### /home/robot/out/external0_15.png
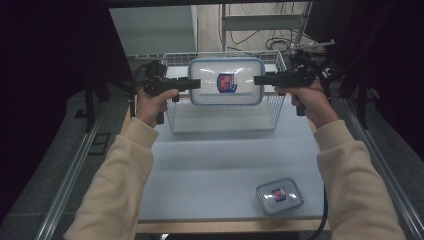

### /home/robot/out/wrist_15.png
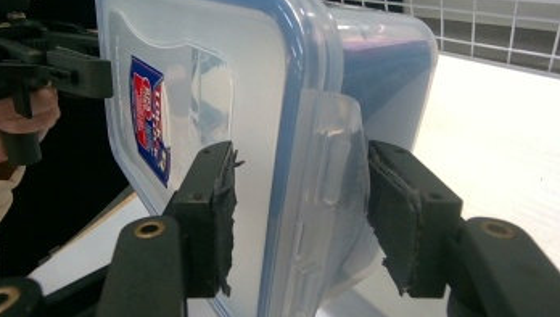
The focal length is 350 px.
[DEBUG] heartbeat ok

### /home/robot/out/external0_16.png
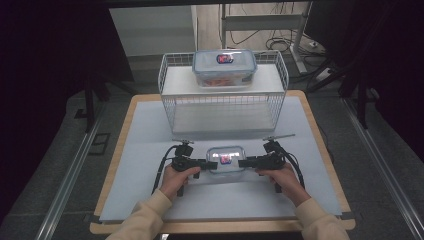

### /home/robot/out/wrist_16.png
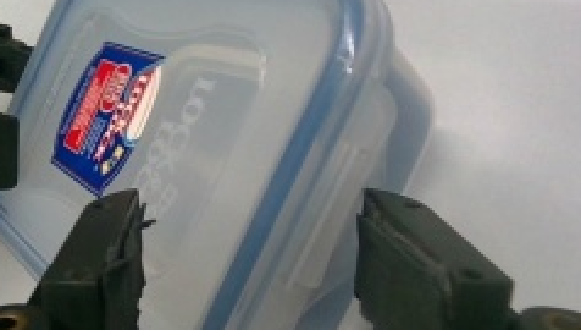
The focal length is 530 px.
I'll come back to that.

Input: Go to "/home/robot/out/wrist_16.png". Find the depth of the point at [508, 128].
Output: It's roughly 140 mm from the lens.
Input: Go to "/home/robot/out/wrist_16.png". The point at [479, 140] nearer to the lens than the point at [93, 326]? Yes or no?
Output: no
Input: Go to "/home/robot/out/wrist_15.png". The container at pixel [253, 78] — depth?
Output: Estimated at 91 mm.
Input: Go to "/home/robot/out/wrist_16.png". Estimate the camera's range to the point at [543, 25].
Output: 149 mm.
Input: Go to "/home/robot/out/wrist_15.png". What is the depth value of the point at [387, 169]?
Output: 87 mm from the camera.
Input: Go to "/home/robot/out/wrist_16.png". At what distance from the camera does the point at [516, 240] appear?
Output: Roughly 126 mm from the viewpoint.
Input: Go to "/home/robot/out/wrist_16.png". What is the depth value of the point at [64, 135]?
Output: Depth: 165 mm.
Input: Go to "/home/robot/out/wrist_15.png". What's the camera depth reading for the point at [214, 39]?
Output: Close to 105 mm.
